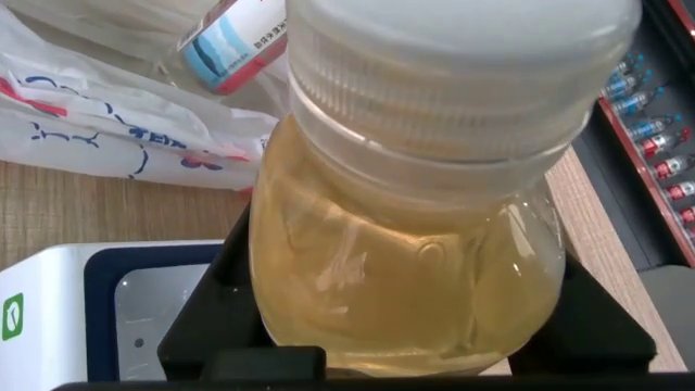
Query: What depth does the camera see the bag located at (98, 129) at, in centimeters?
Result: 18.7
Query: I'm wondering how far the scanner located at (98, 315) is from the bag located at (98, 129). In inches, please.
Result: 3.8
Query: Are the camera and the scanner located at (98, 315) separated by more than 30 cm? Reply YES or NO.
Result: NO
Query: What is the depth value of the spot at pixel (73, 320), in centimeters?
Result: 14.5
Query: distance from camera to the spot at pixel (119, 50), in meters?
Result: 0.274
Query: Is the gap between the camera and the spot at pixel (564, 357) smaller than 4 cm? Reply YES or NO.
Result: NO
